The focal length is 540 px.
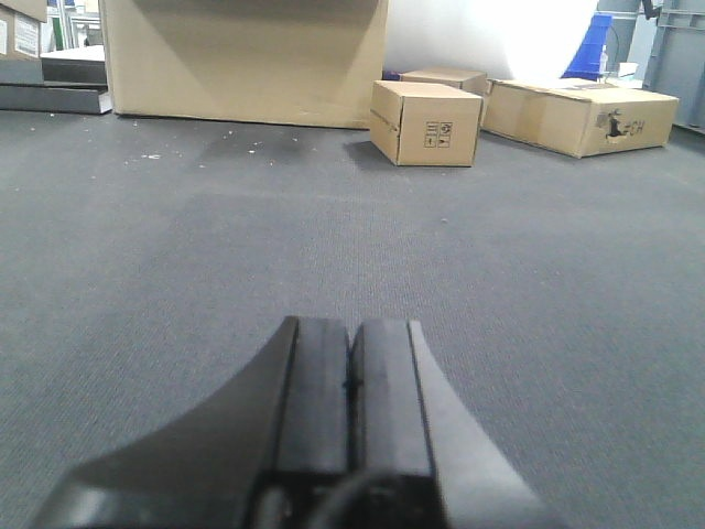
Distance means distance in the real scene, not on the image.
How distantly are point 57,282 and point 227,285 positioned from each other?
125mm

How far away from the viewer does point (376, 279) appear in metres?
0.444

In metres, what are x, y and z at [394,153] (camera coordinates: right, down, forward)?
(0.076, -0.120, 0.755)

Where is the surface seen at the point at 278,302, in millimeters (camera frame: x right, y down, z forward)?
(-45, 46, 400)

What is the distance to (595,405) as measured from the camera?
314mm

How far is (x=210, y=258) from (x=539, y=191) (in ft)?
1.404

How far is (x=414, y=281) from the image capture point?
445mm

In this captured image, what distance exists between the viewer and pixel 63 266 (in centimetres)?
43.5

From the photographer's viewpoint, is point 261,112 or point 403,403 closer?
point 403,403

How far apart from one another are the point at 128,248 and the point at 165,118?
0.540 meters

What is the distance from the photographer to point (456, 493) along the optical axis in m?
0.069

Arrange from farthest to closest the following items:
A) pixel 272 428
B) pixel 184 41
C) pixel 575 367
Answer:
pixel 184 41 → pixel 575 367 → pixel 272 428

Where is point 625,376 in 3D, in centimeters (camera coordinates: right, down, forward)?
(17.7, 8.5, 34.1)

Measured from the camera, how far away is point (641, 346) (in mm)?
374

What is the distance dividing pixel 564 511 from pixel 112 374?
0.805 feet

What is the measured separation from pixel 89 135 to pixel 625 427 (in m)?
0.785

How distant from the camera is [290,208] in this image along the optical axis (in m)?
0.581

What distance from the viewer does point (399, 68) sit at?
1.096 meters

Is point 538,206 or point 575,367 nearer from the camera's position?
point 575,367

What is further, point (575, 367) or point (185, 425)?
point (575, 367)

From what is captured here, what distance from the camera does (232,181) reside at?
0.657m

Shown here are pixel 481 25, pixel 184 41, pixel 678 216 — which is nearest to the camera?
pixel 678 216

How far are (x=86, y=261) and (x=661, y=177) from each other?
29.09 inches
